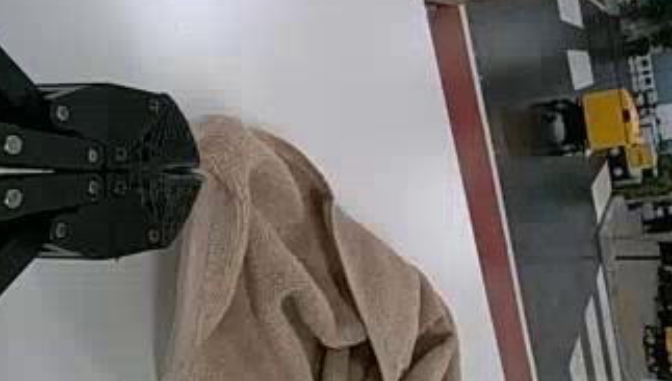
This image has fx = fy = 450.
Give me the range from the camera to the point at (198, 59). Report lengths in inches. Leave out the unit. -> 12.2
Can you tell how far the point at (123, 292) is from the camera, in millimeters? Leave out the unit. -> 267
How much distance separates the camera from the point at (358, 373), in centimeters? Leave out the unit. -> 34.4
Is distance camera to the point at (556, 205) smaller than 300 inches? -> Yes
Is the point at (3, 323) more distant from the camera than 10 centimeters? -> Yes
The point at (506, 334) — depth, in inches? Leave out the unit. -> 116.4
